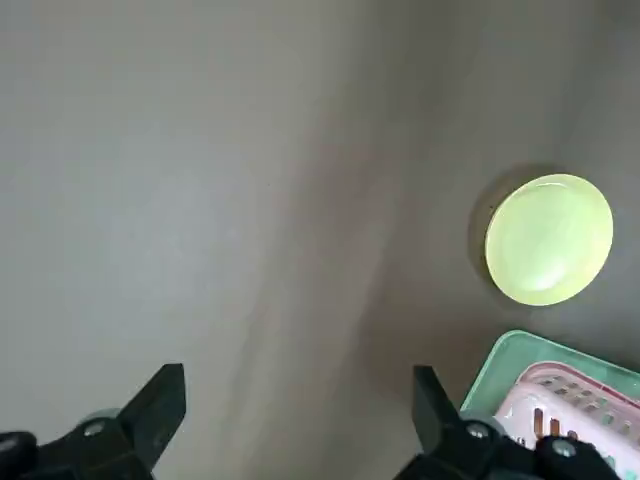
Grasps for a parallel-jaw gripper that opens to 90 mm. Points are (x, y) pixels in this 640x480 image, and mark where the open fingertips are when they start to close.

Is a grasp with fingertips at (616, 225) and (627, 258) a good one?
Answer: No

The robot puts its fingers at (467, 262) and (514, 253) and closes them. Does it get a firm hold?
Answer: Yes

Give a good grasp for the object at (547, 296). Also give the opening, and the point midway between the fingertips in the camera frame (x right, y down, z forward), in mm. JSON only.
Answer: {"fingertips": [[570, 224], [615, 210]], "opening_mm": 68, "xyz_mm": [383, -40, 543]}

